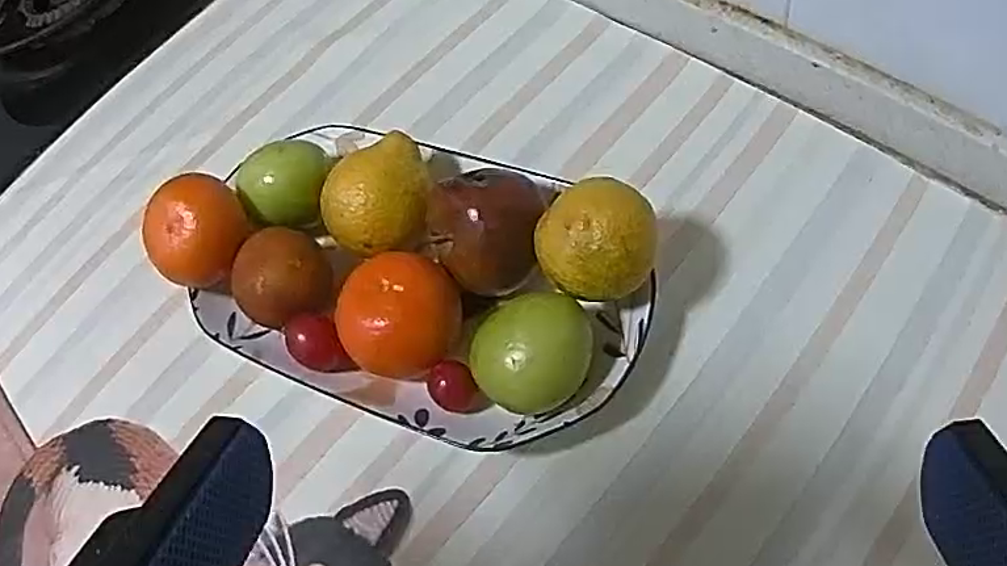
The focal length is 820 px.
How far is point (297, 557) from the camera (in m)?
0.360
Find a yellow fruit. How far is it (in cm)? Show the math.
Position in the image: (595, 243)
Endpoints: (595, 177), (595, 300)
Span in pixels = 300 − 177 = 123 px
Actual span ≈ 5.6 cm
Distance = focal length × actual span ÷ span in pixels = 820 × 5.6 ÷ 123 = 37.3 cm
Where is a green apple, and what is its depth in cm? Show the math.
Position in the image: (529, 356)
Endpoints: (516, 412), (545, 293)
Span in pixels = √((545 − 516)² + (412 − 293)²) = 122 px
Actual span ≈ 5.6 cm
Distance = focal length × actual span ÷ span in pixels = 820 × 5.6 ÷ 122 = 37.6 cm
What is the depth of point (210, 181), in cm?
40.9
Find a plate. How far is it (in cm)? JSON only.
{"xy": [624, 321], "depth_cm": 40.4}
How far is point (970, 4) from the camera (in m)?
0.375
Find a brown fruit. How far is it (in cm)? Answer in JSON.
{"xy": [281, 279], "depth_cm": 39.3}
